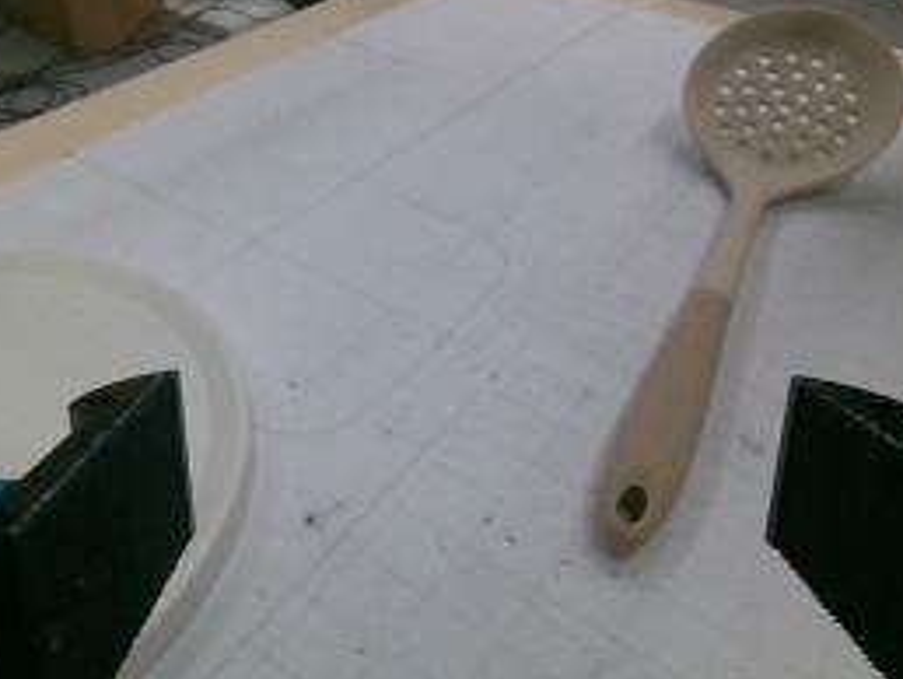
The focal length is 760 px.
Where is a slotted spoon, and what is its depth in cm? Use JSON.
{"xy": [796, 82], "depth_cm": 38.0}
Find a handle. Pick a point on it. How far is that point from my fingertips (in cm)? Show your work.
Where the fingertips would meet: pixel (471, 428), depth ≈ 11.4 cm
Handle: pixel (656, 439), depth ≈ 23.3 cm
Ahead = object depth - fingertip depth = 23.3 - 11.4 = 11.9 cm
Right of the fingertips ≈ 6.7 cm
Down from the fingertips ≈ 1.1 cm
Straight-line distance = √(ahead² + right² + down²) = √(11.9² + 6.7² + 1.1²) = 13.7 cm
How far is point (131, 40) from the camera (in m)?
2.098
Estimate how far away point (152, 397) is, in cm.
9.4
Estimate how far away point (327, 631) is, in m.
0.202
